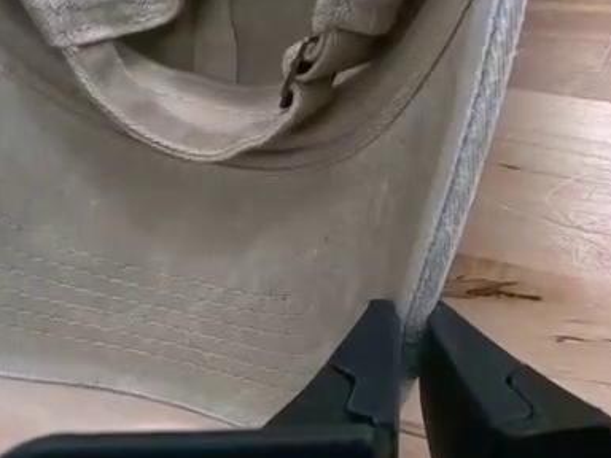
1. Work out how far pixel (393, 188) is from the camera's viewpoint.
approximately 11.7 cm
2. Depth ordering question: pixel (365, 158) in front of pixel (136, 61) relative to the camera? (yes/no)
yes
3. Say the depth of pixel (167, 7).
approximately 13.8 cm
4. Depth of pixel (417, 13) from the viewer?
approximately 11.2 cm
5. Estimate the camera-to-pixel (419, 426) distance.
approximately 12.9 cm
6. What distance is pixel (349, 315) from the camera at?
approximately 13.0 cm
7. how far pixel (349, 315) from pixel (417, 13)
approximately 7.3 cm
